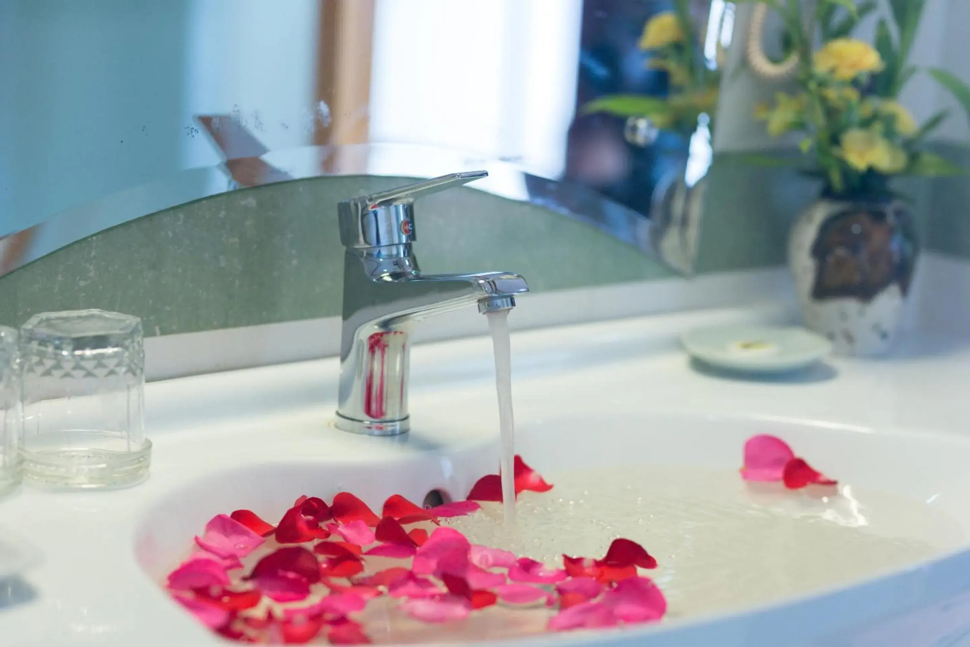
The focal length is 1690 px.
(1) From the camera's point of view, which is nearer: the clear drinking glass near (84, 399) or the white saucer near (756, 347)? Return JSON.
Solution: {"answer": "clear drinking glass"}
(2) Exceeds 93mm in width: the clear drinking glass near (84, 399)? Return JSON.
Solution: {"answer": false}
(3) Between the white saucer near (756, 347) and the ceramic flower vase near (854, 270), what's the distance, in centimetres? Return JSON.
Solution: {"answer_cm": 10.4}
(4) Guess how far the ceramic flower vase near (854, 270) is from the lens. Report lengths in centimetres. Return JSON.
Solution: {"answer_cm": 134.3}
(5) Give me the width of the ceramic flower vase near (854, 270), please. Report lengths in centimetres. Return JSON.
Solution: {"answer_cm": 12.1}
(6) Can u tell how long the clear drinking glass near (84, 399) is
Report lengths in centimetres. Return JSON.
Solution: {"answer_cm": 10.4}
